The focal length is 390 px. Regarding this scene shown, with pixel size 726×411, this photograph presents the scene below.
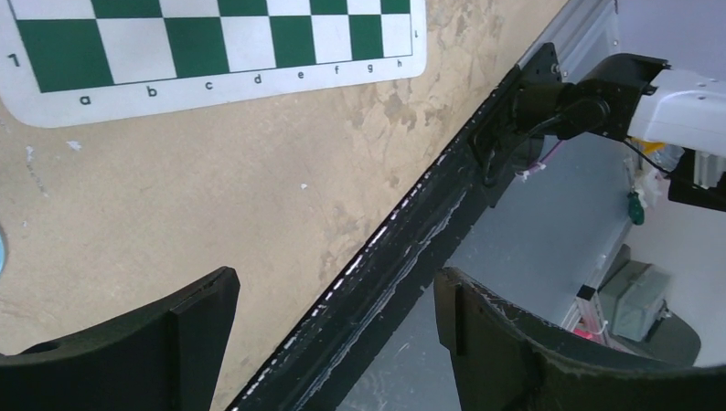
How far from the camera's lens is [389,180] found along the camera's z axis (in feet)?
1.332

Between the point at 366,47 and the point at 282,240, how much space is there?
7.37 inches

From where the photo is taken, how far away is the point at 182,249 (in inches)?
11.39

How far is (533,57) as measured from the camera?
0.513 meters

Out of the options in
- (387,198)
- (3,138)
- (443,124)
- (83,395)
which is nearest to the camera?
(83,395)

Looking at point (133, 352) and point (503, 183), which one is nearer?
point (133, 352)

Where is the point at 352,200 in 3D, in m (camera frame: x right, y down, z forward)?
(-0.010, -0.005, 0.381)

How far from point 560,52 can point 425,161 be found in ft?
0.960

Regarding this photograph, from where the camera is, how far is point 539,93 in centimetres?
46.8

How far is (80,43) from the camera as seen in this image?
0.742 feet

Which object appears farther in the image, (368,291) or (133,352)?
(368,291)

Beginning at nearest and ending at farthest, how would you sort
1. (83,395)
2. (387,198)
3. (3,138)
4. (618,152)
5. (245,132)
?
(83,395) < (3,138) < (245,132) < (387,198) < (618,152)

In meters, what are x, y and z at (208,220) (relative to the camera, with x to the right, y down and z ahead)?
(-0.117, 0.011, 0.297)

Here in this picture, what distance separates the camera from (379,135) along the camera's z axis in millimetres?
385

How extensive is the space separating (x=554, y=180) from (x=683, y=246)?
2.257 metres

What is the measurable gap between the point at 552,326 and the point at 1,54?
285mm

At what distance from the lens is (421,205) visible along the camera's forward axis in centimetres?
44.0

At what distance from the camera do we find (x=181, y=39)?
25.8cm

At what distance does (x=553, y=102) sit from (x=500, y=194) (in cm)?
13.4

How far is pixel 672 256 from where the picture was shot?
2234 mm

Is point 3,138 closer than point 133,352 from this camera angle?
No

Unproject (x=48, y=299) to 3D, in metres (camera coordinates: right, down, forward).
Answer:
(-0.198, 0.059, 0.243)

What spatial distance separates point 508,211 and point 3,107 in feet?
1.737
